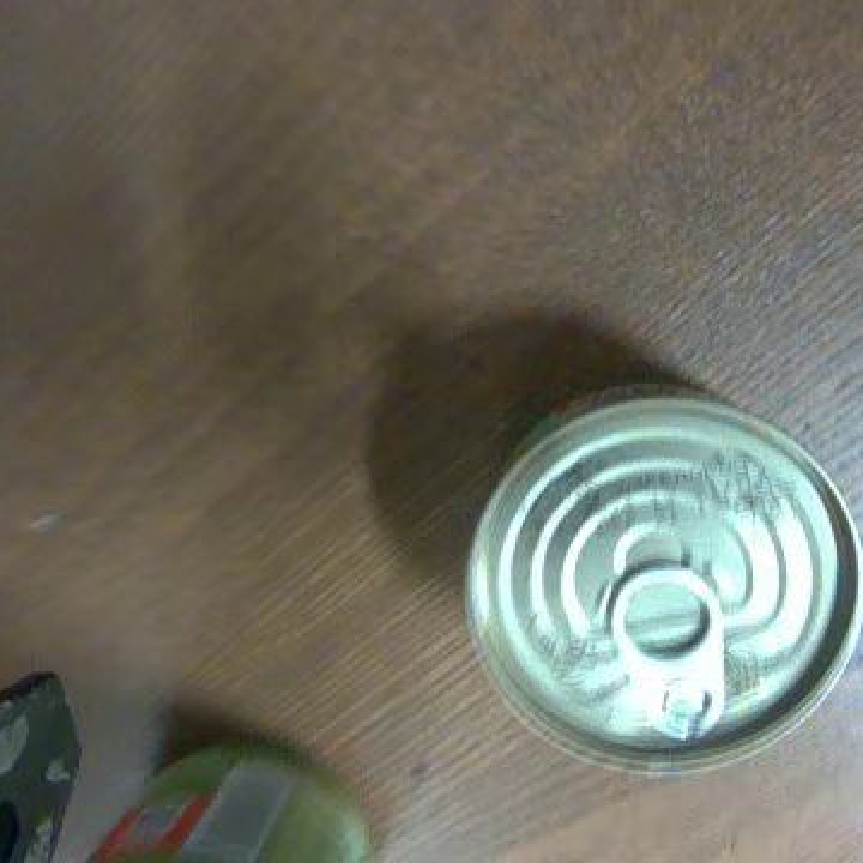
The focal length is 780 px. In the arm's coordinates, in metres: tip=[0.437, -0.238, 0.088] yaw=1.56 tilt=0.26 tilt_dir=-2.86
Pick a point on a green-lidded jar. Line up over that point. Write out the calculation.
Green-lidded jar: at (240, 806)
Spot straight below the gripper: (506, 555)
Error right in the picture ≈ -0.062 m
Error up in the picture ≈ -0.069 m
Picture right, in the arm's axes = (cos(yaw), sin(yaw)) = (cos(1.56), sin(1.56)) = (0.011, 1.000)
Picture up, in the arm's axes = (-sin(yaw), cos(yaw)) = (-1.000, 0.011)
Move = error right · picture right + error up · picture up = -0.062 · (0.011, 1.000) + (-0.069) · (-1.000, 0.011) = (0.068, -0.063) m
Target = tip + move = (0.437, -0.238) + (0.068, -0.063) = (0.505, -0.301) m
Distance to move = √(0.068² + (-0.063)²) = 0.093 m
Lined up to begin with (within 0.02 m)? 0.093 ≥ 0.02, so no
